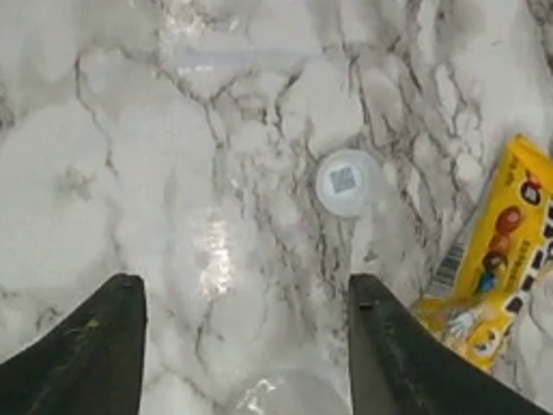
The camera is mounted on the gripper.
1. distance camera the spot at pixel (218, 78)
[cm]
Approx. 37.8 cm.
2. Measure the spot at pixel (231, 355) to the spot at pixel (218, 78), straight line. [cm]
Approx. 12.8 cm.
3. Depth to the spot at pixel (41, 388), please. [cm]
Approx. 9.5 cm.
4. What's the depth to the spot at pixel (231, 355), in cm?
Approx. 39.6 cm.
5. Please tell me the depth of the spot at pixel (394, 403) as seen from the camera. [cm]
Approx. 8.9 cm.
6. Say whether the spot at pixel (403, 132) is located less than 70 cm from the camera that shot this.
Yes.
